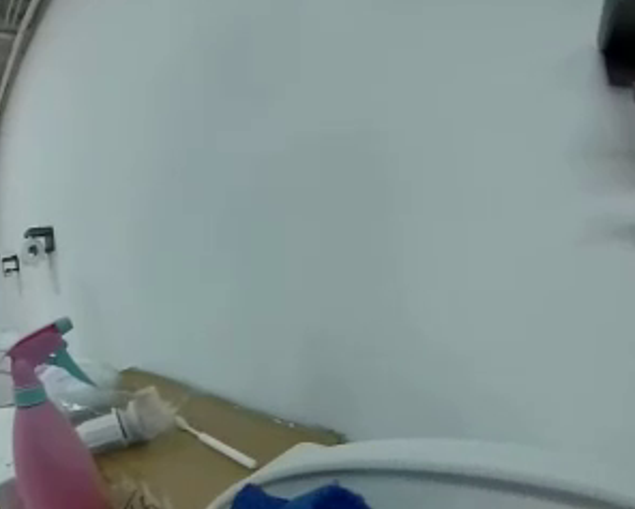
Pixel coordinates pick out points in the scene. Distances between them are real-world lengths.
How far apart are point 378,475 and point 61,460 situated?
300 millimetres

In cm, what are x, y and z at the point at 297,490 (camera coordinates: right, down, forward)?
(-0.6, 8.9, 10.2)

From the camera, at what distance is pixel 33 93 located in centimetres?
144.1

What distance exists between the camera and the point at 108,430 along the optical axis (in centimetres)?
34.4

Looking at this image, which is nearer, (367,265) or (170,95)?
(367,265)

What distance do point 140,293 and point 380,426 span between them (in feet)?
1.949

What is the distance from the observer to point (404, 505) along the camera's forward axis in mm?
78

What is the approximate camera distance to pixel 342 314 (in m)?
0.393

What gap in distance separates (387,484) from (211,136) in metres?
0.561

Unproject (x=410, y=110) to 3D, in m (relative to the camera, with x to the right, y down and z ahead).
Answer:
(0.100, -0.157, 0.355)

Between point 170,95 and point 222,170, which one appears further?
point 170,95

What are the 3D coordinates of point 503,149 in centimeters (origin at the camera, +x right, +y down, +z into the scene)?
(17.5, -10.7, 30.4)

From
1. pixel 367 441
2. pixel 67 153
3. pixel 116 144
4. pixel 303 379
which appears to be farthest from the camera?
pixel 67 153

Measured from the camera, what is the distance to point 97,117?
836mm

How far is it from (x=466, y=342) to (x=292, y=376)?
0.783 feet

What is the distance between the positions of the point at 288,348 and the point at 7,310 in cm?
326.3

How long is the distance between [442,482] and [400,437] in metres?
0.310

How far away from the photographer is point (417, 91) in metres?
0.351

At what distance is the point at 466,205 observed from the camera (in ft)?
1.052

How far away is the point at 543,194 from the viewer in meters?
0.282

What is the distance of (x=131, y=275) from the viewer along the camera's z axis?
699mm

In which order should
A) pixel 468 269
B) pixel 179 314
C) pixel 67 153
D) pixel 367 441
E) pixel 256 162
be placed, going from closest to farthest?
1. pixel 468 269
2. pixel 367 441
3. pixel 256 162
4. pixel 179 314
5. pixel 67 153

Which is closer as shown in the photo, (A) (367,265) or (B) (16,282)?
(A) (367,265)
